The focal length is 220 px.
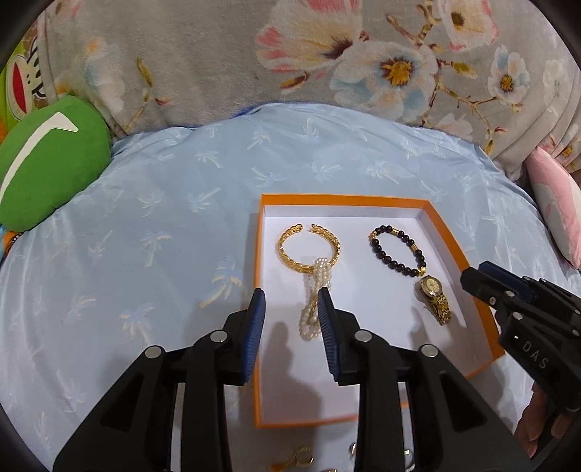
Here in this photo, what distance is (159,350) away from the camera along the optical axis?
0.063 meters

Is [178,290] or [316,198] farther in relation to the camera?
[316,198]

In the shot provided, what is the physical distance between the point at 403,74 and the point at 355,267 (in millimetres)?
379

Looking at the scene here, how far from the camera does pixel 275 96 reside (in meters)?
0.367

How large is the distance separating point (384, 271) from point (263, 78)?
37.6 centimetres

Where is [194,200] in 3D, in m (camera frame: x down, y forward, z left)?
(-0.044, 0.258, 0.120)

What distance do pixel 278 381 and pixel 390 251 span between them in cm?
16.9

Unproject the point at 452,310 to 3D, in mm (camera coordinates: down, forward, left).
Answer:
(75, 170, -161)

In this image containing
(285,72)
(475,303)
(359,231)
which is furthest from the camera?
(285,72)

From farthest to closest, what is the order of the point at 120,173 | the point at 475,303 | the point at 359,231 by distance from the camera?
1. the point at 120,173
2. the point at 359,231
3. the point at 475,303

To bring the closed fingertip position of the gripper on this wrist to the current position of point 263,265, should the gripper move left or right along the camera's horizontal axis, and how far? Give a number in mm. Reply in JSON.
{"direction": "left", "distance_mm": 24}

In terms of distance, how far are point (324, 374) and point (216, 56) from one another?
464 millimetres

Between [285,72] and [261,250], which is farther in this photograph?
[285,72]

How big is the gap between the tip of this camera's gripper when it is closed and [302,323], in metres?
0.048

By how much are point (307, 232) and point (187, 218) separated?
0.452 feet

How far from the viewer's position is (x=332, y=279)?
196 mm

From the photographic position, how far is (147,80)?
0.281 meters

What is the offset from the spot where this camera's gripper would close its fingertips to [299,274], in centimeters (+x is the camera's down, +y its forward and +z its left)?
(0.0, 6.7, -0.8)

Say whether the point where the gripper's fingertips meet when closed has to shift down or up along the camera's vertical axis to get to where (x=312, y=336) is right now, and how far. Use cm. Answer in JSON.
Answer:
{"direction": "down", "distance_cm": 4.2}

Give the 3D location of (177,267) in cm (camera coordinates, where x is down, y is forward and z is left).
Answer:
(3.0, 19.4, 10.9)

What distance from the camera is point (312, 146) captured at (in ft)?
1.083

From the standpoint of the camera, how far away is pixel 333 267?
0.206 metres

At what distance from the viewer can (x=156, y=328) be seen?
0.492 feet

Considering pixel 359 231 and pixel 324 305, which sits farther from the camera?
pixel 359 231

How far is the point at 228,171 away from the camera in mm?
297

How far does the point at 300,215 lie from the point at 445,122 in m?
0.448

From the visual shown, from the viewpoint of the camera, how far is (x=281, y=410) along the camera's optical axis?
118 millimetres
